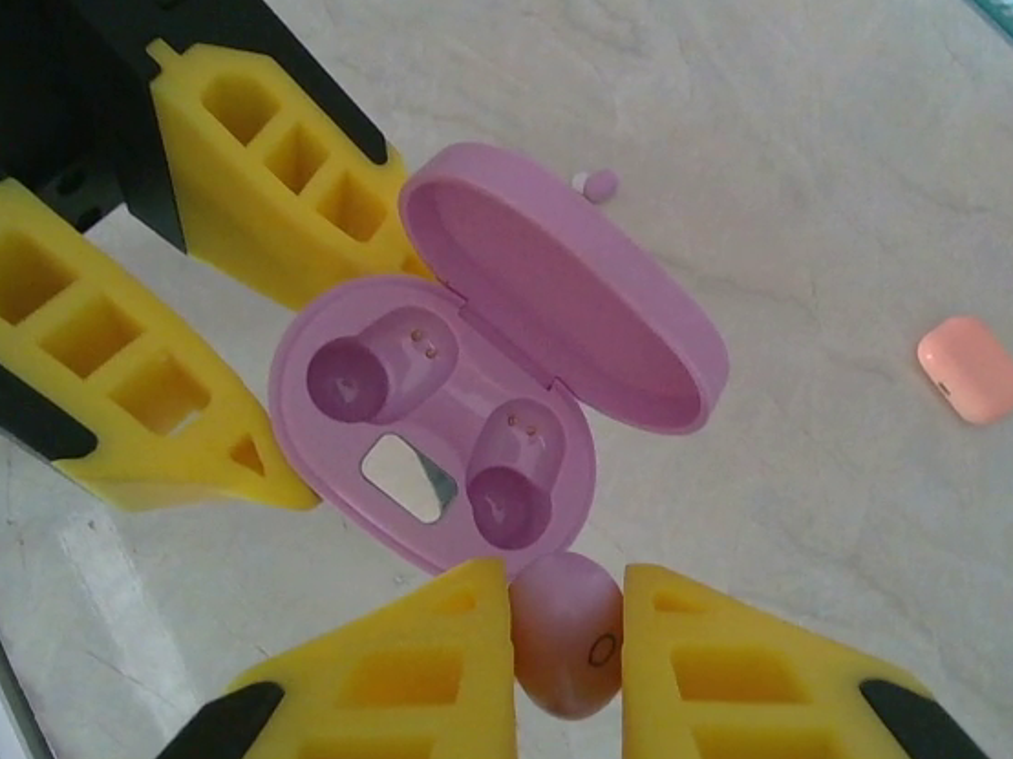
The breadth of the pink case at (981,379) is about 59 mm.
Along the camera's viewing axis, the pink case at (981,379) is 399 mm out.
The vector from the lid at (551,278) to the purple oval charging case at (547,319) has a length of 11 mm.
